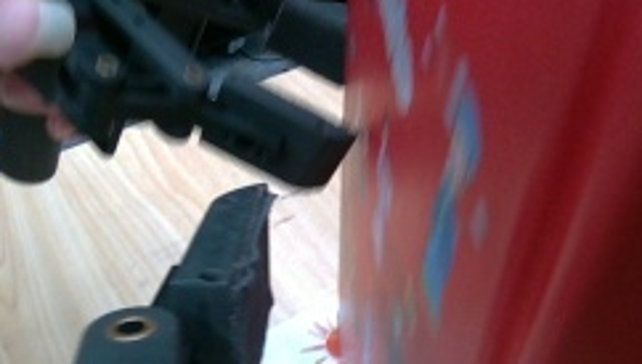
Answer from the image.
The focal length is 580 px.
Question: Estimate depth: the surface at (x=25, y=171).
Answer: 22.4 centimetres

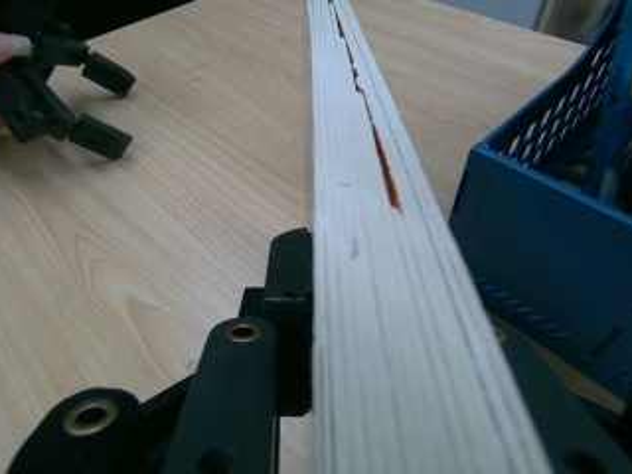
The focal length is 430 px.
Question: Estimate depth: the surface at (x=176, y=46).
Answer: 45.2 centimetres

